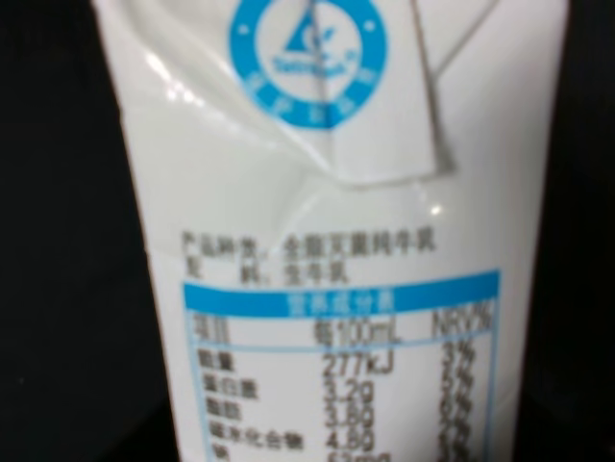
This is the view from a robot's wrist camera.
What's the distance to the spot at pixel (594,103) from the camera position, in cm? Number only. -> 28.4
What's the camera's distance to the spot at pixel (111,335), in cm? Number only. -> 30.0
What is the true 3D distance from the spot at pixel (111,335) to the spot at pixel (594,103), in cm? Number only. -> 26.4
please estimate depth for the spot at pixel (62,198)
I need it in cm. Number only. -> 29.4
Tell me the distance from the viewpoint to the spot at pixel (21,72). I need it in cm. Number only. -> 28.9
How far is the spot at pixel (539,316) from where the picture was taken, in cm? Number only. -> 29.1
